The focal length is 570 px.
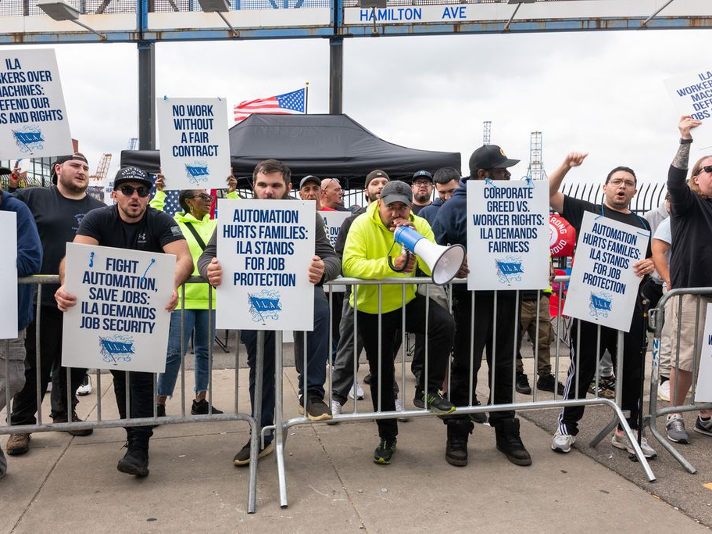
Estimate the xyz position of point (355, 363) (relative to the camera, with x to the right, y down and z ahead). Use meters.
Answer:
(-0.01, 0.71, 4.21)

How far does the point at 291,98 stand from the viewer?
1409 centimetres

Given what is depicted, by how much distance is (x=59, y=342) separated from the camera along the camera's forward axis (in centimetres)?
435

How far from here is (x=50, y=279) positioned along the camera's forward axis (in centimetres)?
351

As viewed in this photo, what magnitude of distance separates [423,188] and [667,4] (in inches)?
368

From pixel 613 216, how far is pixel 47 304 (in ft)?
14.0

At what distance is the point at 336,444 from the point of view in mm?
4384

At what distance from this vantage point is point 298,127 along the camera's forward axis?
35.2ft

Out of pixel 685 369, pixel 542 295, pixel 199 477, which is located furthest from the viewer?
pixel 542 295

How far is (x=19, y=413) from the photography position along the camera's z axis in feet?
13.7

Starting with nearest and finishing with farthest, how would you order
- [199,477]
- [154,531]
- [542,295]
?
[154,531] → [199,477] → [542,295]

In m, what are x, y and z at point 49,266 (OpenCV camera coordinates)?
(-2.36, -0.01, 4.36)

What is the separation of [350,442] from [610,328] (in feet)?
6.96

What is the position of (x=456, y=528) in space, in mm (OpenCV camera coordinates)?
(541, 1419, 3128)

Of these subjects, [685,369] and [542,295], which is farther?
[542,295]

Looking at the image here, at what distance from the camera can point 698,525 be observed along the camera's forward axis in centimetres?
322

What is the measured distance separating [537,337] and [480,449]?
97cm

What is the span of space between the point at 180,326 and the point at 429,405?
2240mm

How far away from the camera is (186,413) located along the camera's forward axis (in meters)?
5.26

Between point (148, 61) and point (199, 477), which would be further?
point (148, 61)

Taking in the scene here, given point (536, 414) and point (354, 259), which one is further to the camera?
point (536, 414)

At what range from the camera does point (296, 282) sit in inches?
140

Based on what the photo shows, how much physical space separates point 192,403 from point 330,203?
3.09 m
